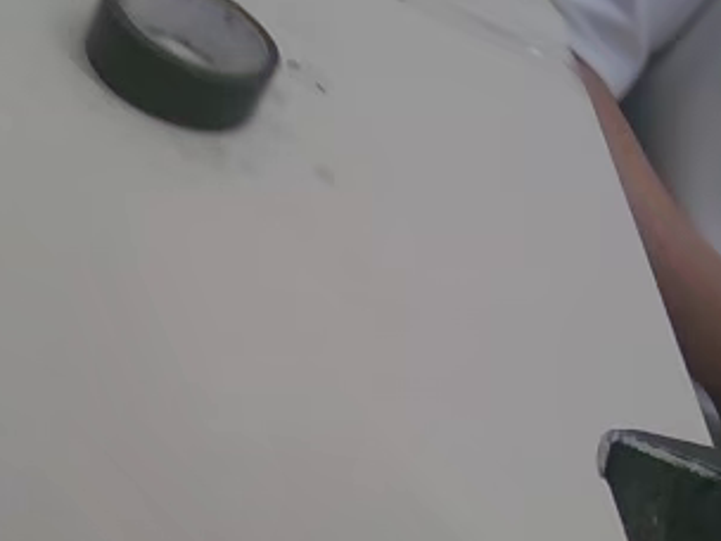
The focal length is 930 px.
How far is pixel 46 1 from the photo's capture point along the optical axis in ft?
0.794

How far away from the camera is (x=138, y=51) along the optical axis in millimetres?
236

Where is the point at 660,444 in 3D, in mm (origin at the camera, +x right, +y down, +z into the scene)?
(29, 17, 96)

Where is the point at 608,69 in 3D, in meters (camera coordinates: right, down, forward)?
(0.160, -0.132, 0.670)

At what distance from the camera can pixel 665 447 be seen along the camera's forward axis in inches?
3.71

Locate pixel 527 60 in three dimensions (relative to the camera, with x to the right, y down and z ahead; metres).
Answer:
(0.065, -0.084, 0.402)

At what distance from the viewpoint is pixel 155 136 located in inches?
8.97

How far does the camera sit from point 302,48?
11.76 inches

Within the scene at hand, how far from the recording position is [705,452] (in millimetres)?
92

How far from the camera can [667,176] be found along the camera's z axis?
0.640 metres

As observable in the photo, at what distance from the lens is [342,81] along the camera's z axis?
298 millimetres

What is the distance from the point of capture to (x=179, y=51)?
0.254m
